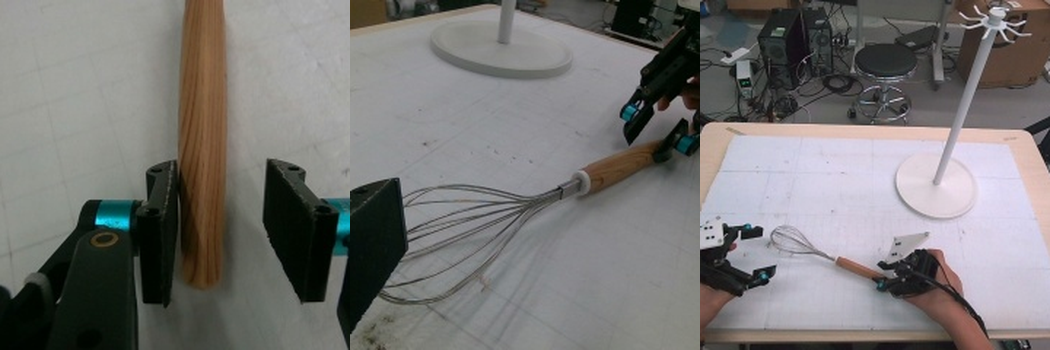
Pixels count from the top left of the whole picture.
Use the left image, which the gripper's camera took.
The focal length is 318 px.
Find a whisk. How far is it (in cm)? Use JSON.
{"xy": [201, 139], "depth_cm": 9.6}
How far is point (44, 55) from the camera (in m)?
0.146
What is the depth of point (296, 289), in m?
0.076
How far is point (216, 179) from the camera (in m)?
0.096
